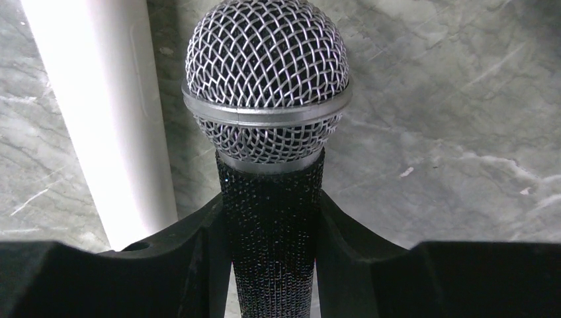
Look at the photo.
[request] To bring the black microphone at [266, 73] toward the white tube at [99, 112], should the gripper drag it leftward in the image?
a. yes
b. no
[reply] a
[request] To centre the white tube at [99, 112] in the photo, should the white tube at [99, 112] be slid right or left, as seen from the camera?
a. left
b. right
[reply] b
